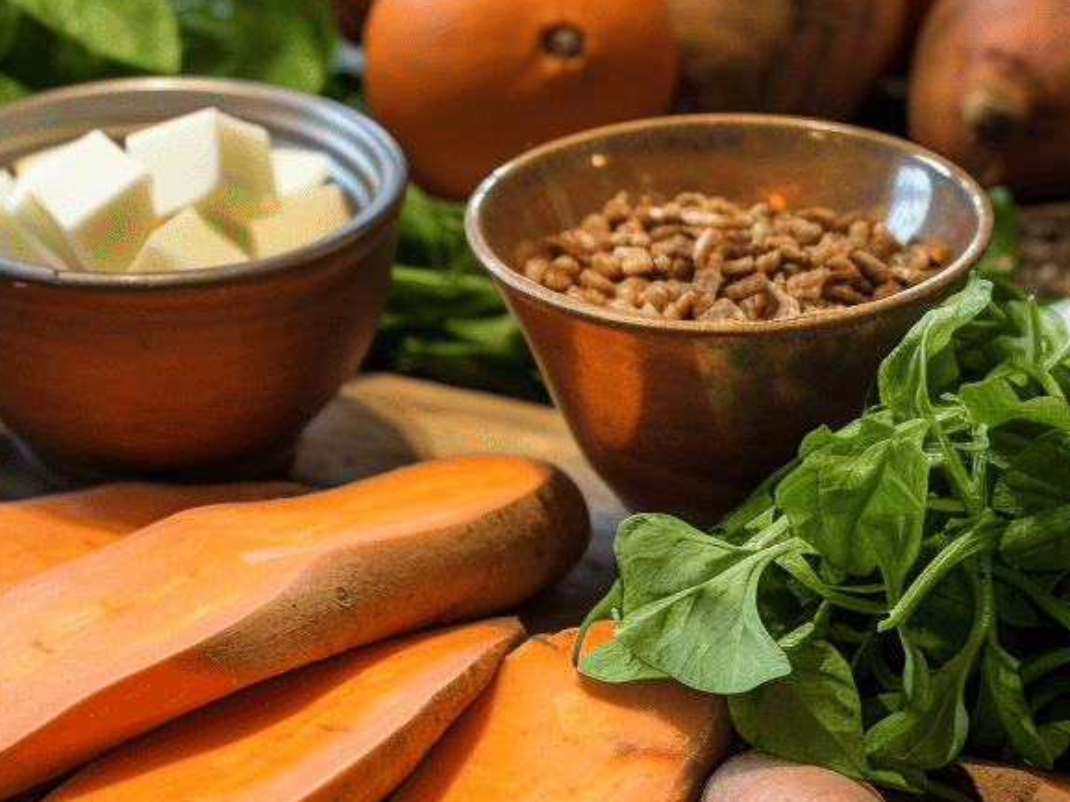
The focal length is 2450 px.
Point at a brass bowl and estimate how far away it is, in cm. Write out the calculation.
Location: (713, 373)
Edges: (541, 373), (976, 186)
Span in the image = sqrt((976 - 541)**2 + (373 - 186)**2) = 473 px
True span ~ 11.1 cm
Depth = focal length * true span / span in the image = 2450 * 11.1 / 473 = 57.5 cm
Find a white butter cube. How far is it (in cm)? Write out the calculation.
Location: (208, 165)
Edges: (124, 137), (276, 191)
Span in the image = sqrt((276 - 124)**2 + (191 - 137)**2) = 161 px
True span ~ 4.1 cm
Depth = focal length * true span / span in the image = 2450 * 4.1 / 161 = 62.4 cm
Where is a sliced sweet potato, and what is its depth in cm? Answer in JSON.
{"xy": [186, 636], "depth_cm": 52.9}
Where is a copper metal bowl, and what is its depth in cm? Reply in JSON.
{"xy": [154, 326], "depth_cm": 59.1}
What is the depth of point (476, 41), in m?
0.685
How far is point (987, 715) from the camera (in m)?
0.524
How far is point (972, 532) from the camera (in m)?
0.508
